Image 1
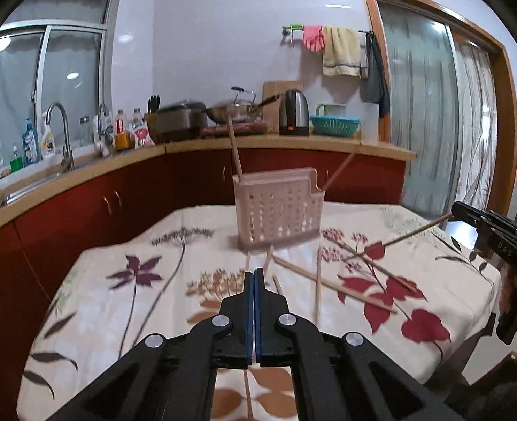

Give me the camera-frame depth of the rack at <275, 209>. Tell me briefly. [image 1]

The depth of the rack at <275, 209> is 15.9 inches.

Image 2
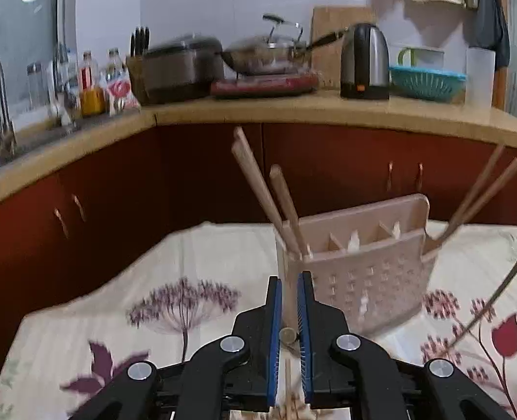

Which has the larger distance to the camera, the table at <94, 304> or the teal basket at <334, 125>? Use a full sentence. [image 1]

Comparing the table at <94, 304> with the teal basket at <334, 125>, the object at greater depth is the teal basket.

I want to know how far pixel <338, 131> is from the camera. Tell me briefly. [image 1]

The distance between the lens and pixel <338, 131> is 39.7 inches.

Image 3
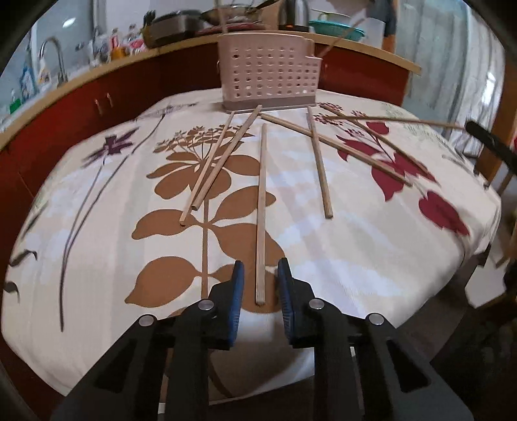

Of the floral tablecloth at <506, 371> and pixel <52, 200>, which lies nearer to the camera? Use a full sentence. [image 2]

Of the floral tablecloth at <506, 371> and pixel <52, 200>, the shallower in depth is the floral tablecloth at <506, 371>.

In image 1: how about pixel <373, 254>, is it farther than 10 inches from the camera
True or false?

True

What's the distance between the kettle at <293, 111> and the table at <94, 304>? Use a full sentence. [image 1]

The vector from the kettle at <293, 111> to the table at <94, 304> has a length of 38.7 inches.

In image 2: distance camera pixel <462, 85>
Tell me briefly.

Pixel <462, 85> is at a depth of 29.1 inches.

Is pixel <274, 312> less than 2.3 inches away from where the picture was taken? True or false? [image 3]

False

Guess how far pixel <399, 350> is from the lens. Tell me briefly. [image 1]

The z-distance from the camera to pixel <399, 350> is 7.5 inches.

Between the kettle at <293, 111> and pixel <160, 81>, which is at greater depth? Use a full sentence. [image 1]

Looking at the kettle at <293, 111> and pixel <160, 81>, the one further back is pixel <160, 81>.

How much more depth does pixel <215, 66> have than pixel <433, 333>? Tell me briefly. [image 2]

The range offset of pixel <215, 66> beyond pixel <433, 333> is 26.8 inches.

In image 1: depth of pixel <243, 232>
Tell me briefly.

Pixel <243, 232> sits 16.3 inches from the camera.

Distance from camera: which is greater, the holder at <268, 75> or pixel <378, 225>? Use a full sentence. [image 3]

Comparing the holder at <268, 75> with pixel <378, 225>, the object at greater depth is the holder at <268, 75>.

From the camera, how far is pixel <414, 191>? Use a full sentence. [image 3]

Relative to the camera, pixel <414, 191> sits at a depth of 7.4 inches.

